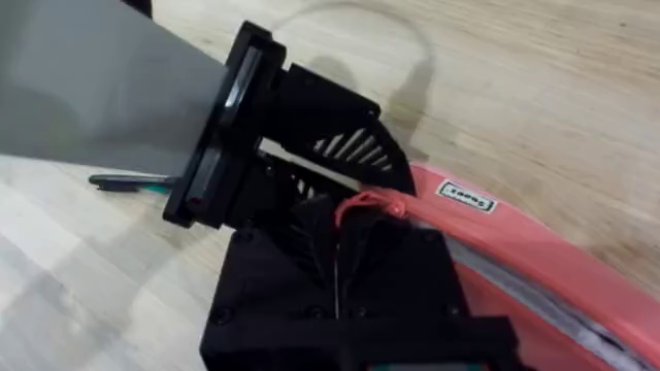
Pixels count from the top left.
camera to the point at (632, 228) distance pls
24.9 centimeters.

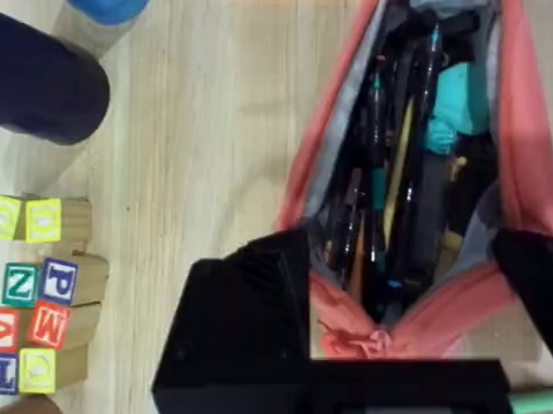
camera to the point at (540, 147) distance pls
17.7 centimeters.

